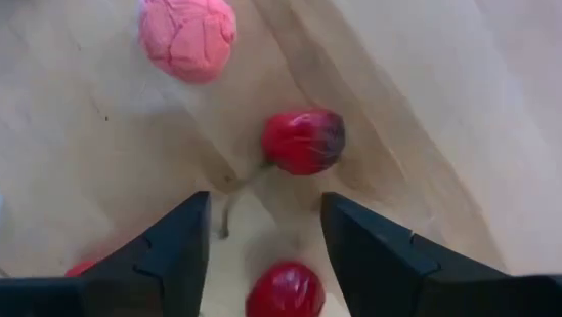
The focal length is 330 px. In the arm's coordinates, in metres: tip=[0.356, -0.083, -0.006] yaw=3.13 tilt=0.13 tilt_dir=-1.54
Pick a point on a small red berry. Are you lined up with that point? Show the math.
Small red berry: pixel (286, 299)
Where the gripper would land: (274, 202)
Offset right in the image ~ 0.003 m
Offset up in the image ~ -0.026 m
Image right, in the arm's axes = (cos(yaw), sin(yaw)) = (cos(3.13), sin(3.13)) = (-1.000, 0.012)
Image up, in the arm's axes = (-sin(yaw), cos(yaw)) = (-0.012, -1.000)
Move = offset right * image right + offset up * image up = 0.003 * (-1.000, 0.012) + (-0.026) * (-0.012, -1.000) = (-0.003, 0.026) m
Target = tip + move = (0.356, -0.083) + (-0.003, 0.026) = (0.353, -0.057) m
Distance to move = sqrt((-0.003)**2 + 0.026**2) = 0.026 m
Lined up (within 0.02 m)? 0.026 >= 0.02, so no
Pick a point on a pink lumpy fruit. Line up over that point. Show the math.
Pink lumpy fruit: pixel (188, 41)
Where the gripper would land: (274, 202)
Offset right in the image ~ -0.025 m
Offset up in the image ~ 0.051 m
Image right, in the arm's axes = (cos(yaw), sin(yaw)) = (cos(3.13), sin(3.13)) = (-1.000, 0.012)
Image up, in the arm's axes = (-sin(yaw), cos(yaw)) = (-0.012, -1.000)
Move = offset right * image right + offset up * image up = -0.025 * (-1.000, 0.012) + 0.051 * (-0.012, -1.000) = (0.024, -0.051) m
Target = tip + move = (0.356, -0.083) + (0.024, -0.051) = (0.380, -0.134) m
Distance to move = sqrt(0.024**2 + (-0.051)**2) = 0.056 m
Already lined up (within 0.02 m)? 0.056 >= 0.02, so no
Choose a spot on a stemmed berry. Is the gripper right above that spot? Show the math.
Stemmed berry: pixel (303, 140)
Where the gripper would land: (274, 202)
Offset right in the image ~ 0.006 m
Offset up in the image ~ 0.025 m
Image right, in the arm's axes = (cos(yaw), sin(yaw)) = (cos(3.13), sin(3.13)) = (-1.000, 0.012)
Image up, in the arm's axes = (-sin(yaw), cos(yaw)) = (-0.012, -1.000)
Move = offset right * image right + offset up * image up = 0.006 * (-1.000, 0.012) + 0.025 * (-0.012, -1.000) = (-0.006, -0.025) m
Target = tip + move = (0.356, -0.083) + (-0.006, -0.025) = (0.350, -0.108) m
Distance to move = sqrt((-0.006)**2 + (-0.025)**2) = 0.026 m
Lined up (within 0.02 m)? 0.026 >= 0.02, so no
